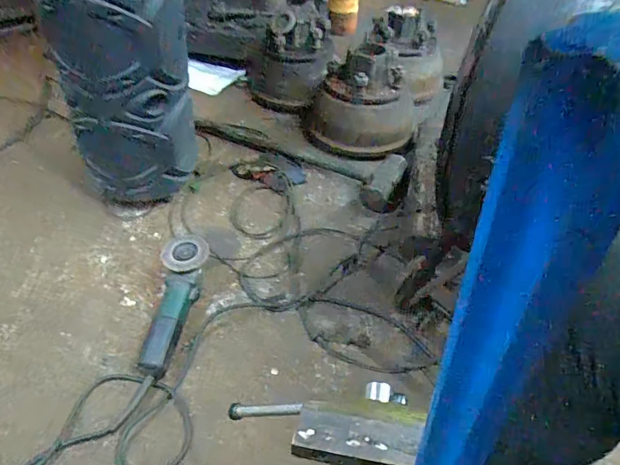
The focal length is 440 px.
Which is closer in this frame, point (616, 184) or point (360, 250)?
point (616, 184)

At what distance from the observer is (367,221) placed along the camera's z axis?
43.77 inches

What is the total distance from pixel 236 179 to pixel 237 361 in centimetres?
54.4

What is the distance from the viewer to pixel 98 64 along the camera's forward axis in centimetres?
84.6

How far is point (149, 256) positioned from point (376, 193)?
0.591 metres

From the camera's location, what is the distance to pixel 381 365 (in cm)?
85.0

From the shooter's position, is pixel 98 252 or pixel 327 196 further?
pixel 327 196

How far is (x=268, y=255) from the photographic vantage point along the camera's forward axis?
102.8cm

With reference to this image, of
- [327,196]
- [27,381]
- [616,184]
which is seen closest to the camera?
[616,184]

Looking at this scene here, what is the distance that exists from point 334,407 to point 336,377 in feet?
1.915

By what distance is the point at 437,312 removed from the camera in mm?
869

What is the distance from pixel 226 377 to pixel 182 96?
0.619 metres

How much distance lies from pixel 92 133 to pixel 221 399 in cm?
62.9

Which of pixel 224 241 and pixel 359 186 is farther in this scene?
pixel 359 186

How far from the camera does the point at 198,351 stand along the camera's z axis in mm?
852

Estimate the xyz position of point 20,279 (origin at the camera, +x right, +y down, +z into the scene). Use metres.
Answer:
(-0.640, 0.104, 0.963)

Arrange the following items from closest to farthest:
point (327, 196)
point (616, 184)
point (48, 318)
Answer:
point (616, 184), point (48, 318), point (327, 196)

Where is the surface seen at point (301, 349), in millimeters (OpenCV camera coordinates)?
(-17, 232, 864)

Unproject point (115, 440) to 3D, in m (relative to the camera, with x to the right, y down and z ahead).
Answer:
(-0.326, 0.348, 0.729)

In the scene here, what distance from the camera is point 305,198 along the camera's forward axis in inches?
45.76

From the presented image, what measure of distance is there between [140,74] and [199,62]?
766 millimetres

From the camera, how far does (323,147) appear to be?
1.292m

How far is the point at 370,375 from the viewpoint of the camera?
83.2 centimetres
